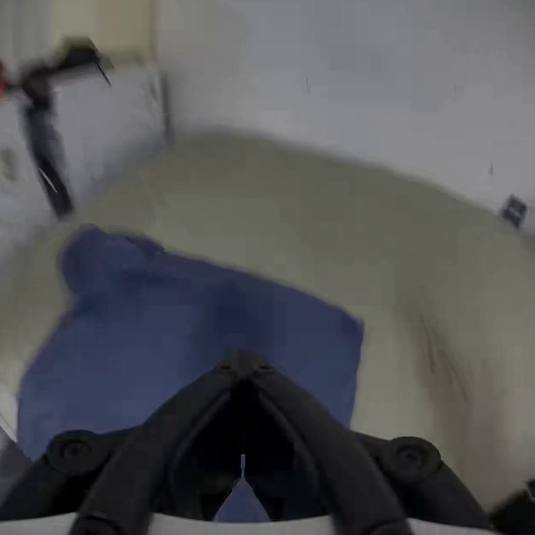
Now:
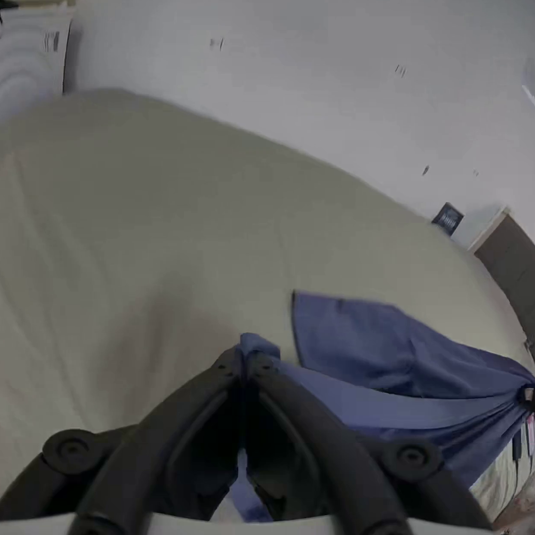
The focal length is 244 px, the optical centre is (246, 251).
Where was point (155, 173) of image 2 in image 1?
[307, 212]
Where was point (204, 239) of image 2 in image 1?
[366, 264]
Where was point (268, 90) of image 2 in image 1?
[355, 117]
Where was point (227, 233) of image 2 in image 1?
[377, 257]
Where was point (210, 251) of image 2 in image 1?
[373, 273]
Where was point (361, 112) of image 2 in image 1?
[434, 126]
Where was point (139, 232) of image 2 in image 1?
[325, 264]
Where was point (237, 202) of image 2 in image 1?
[372, 230]
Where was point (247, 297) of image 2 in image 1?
[405, 302]
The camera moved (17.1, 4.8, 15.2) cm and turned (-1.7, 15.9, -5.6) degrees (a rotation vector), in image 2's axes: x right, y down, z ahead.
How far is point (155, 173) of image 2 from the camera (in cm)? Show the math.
In image 1: (307, 212)
Lens distortion: too large to triangulate
Depth ≈ 44.0 cm
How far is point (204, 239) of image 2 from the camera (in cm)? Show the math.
In image 1: (366, 264)
Lens distortion: too large to triangulate
Depth ≈ 36.2 cm
